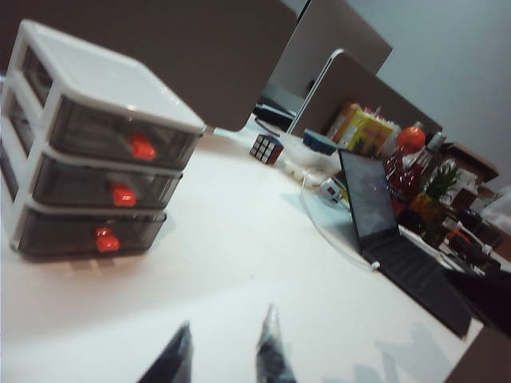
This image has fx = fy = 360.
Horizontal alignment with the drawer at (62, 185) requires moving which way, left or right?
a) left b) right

a

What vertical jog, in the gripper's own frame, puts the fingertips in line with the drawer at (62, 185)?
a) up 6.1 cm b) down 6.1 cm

b

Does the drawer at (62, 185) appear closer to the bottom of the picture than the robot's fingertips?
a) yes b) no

b

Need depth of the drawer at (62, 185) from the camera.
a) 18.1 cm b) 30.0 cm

b

